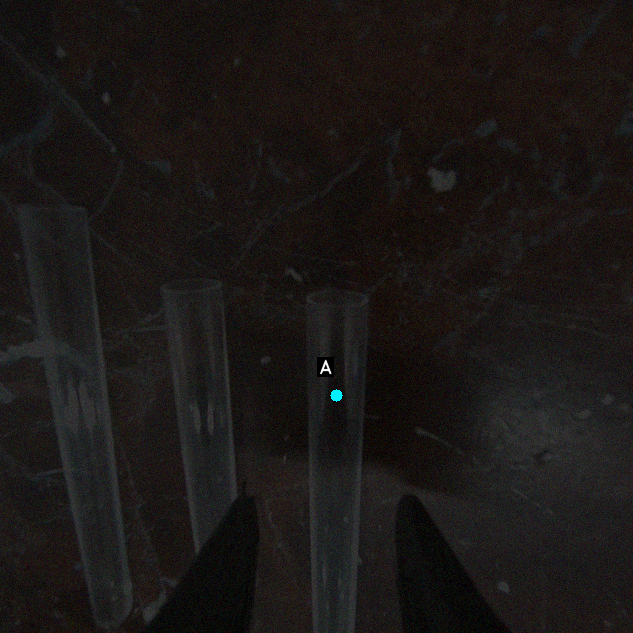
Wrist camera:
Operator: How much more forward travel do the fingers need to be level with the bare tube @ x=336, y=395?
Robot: 0.7 inches
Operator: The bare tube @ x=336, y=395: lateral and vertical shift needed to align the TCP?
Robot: right by 0.1 inches, then up by 0.9 inches
